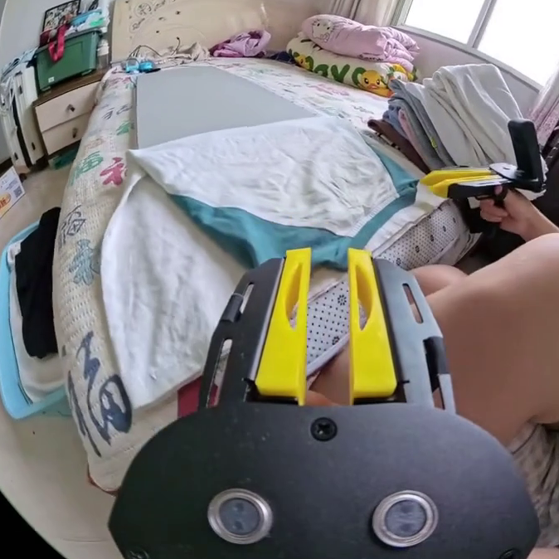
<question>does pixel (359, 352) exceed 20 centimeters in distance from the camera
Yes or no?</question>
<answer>no</answer>
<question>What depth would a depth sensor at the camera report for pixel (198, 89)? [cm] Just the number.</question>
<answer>62.8</answer>
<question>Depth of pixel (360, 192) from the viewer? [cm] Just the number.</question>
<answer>30.7</answer>
